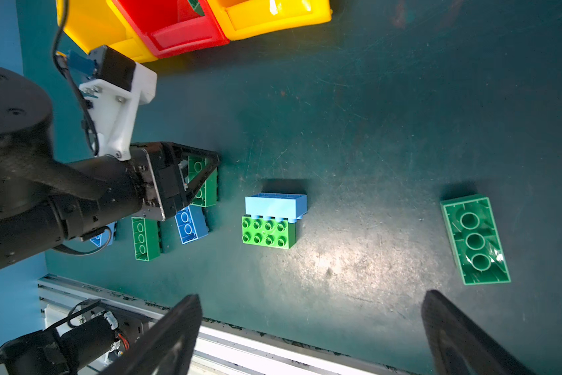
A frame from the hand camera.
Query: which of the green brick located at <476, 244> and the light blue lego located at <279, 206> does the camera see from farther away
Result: light blue lego
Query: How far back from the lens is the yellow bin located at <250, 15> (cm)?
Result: 22.4
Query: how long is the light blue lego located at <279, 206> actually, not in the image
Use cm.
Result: 6.8
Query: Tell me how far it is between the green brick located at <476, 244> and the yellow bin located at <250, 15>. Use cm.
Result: 28.2
